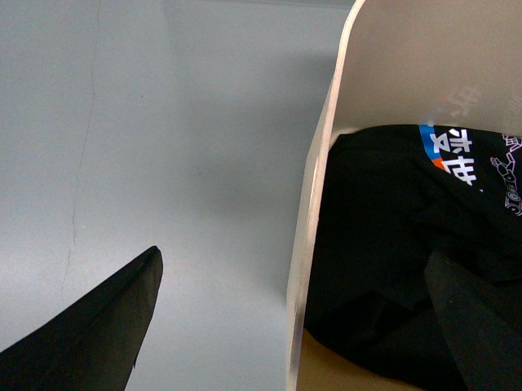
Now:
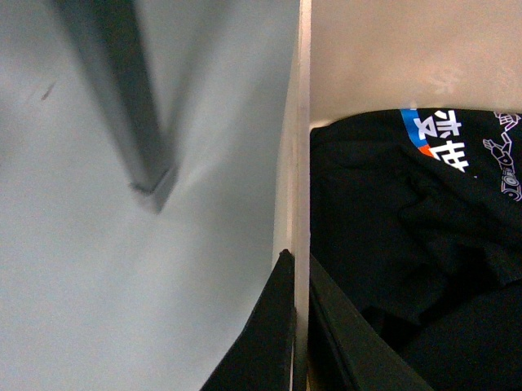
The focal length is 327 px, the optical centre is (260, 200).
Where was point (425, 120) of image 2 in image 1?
[440, 136]
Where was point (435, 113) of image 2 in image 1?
[450, 131]
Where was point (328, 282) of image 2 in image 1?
on the gripper
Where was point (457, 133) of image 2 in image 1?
[467, 150]
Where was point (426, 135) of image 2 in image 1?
[440, 149]
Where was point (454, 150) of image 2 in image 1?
[464, 164]
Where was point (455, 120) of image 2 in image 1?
[467, 139]
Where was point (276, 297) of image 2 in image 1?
on the gripper
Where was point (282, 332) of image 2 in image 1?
on the gripper
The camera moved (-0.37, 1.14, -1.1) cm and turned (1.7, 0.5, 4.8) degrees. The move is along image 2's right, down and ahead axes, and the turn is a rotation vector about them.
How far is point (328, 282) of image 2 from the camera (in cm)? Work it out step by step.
Same point in image 1: it moves with the camera, so can't triangulate
Depth ≈ 8.0 cm
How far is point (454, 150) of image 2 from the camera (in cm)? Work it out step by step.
Same point in image 1: (464, 164)
Lens distortion: small
Corrected for the turn = (464, 164) rotated by (-1.7, -0.5, -4.8) degrees = (456, 157)
Disparity in y = 157 - 150 = 7 px, too small to triangulate
Depth ≈ 28.5 cm
